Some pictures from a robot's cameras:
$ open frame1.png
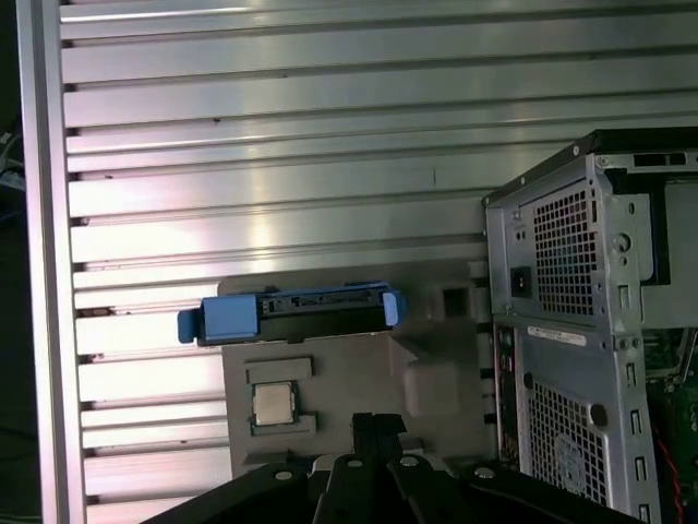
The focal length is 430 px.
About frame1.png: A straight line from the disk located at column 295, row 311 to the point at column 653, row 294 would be 18.7 centimetres long.
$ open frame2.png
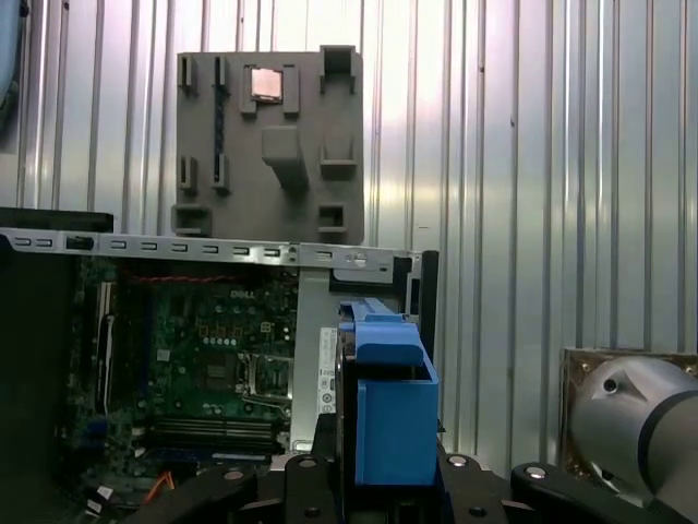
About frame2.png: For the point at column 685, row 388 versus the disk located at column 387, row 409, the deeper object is the point at column 685, row 388.
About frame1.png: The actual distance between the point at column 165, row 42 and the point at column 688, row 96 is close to 48.1 centimetres.
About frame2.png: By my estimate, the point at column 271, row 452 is 45.0 centimetres from the camera.
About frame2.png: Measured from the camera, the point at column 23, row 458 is 39.0 centimetres away.
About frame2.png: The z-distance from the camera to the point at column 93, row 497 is 38.8 centimetres.
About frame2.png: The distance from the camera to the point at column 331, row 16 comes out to 49.9 centimetres.
